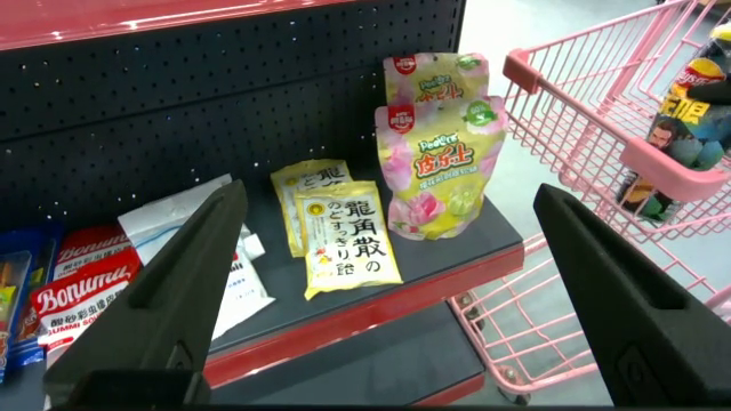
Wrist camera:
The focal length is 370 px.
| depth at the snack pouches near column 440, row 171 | 50.7 centimetres |
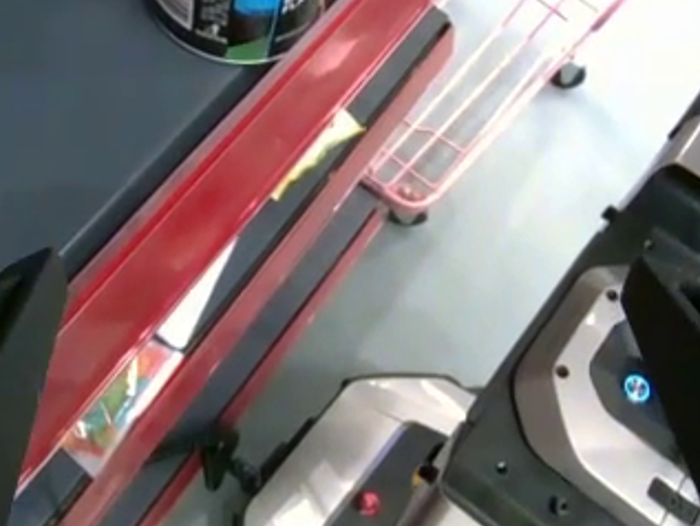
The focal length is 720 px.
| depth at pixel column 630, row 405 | 39.4 centimetres |
